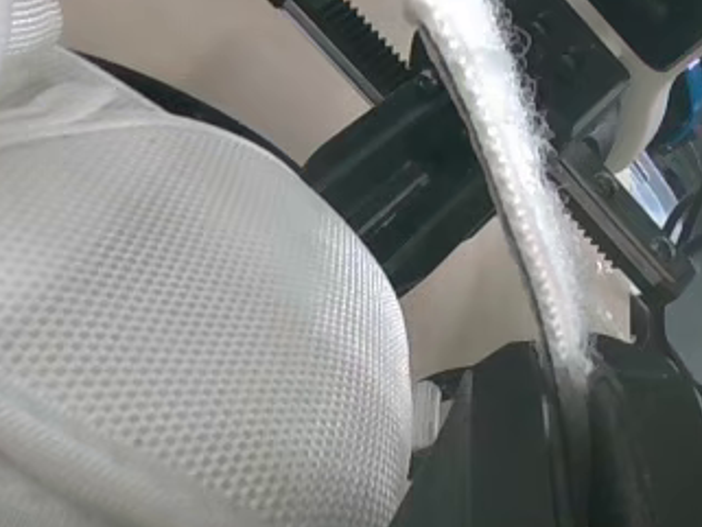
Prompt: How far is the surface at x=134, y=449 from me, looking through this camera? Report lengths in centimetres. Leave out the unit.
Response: 8.2

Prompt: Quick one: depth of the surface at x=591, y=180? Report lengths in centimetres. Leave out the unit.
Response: 18.4

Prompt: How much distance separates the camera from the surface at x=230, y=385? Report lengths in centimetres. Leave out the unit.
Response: 9.2

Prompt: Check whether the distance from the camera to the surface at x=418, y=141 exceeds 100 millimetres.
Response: Yes

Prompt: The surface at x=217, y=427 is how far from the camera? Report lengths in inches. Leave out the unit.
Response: 3.4

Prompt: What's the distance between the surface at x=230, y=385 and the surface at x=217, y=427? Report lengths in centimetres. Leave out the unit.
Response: 0.6

